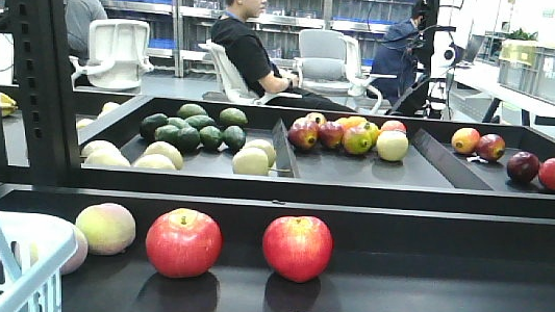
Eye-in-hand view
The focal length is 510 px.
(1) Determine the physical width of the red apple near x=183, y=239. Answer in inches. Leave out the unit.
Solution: 3.9
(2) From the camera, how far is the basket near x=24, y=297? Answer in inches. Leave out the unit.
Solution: 15.1
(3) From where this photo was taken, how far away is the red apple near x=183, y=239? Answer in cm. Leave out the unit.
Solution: 67.7
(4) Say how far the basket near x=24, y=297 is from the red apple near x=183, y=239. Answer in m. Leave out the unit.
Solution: 0.299
